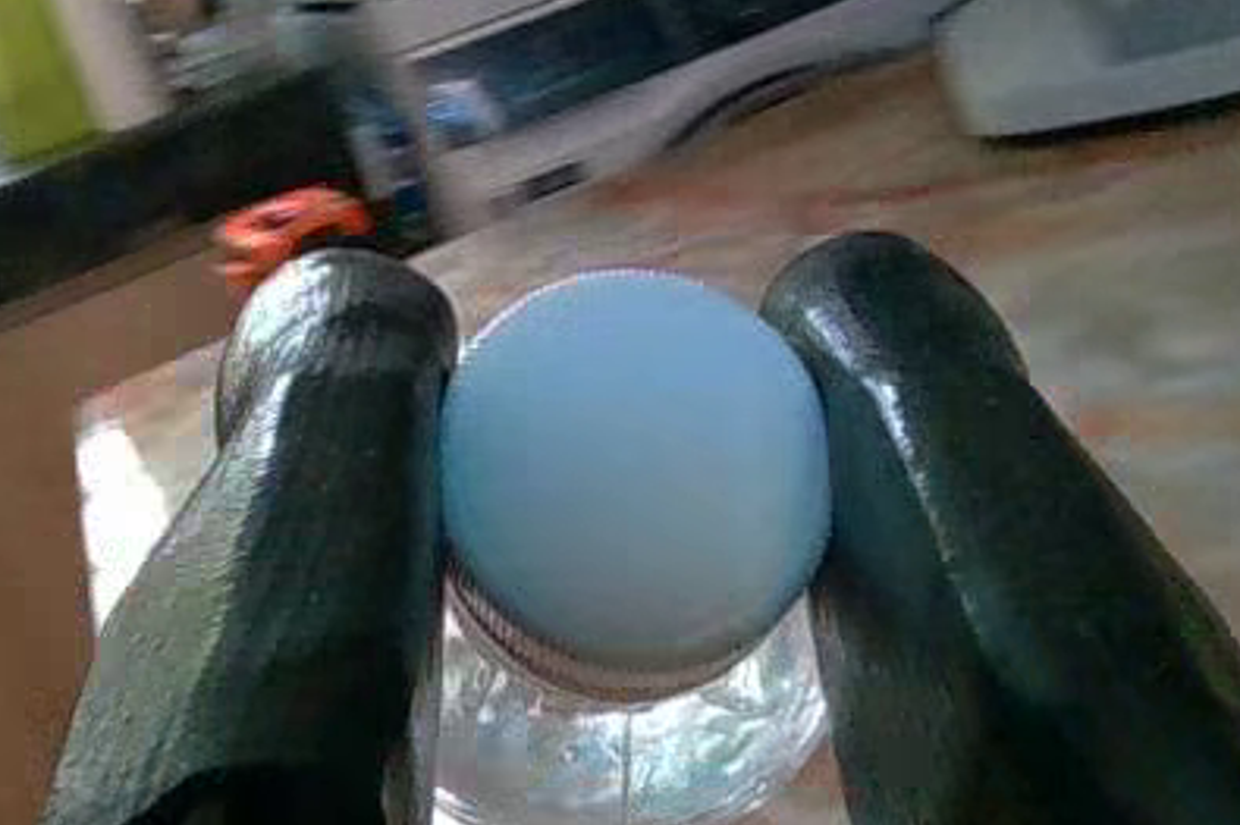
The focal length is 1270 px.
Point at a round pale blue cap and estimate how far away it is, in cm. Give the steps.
Location: (635, 431)
Edges: (635, 274), (635, 669)
Size in pixels = 669 - 274 = 395 px
Real size ≈ 2.8 cm
Distance = focal length * real size / size in pixels = 1270 * 2.8 / 395 = 9.0 cm
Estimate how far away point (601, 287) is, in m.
0.093
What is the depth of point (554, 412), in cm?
8.5
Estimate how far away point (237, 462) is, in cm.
7.4
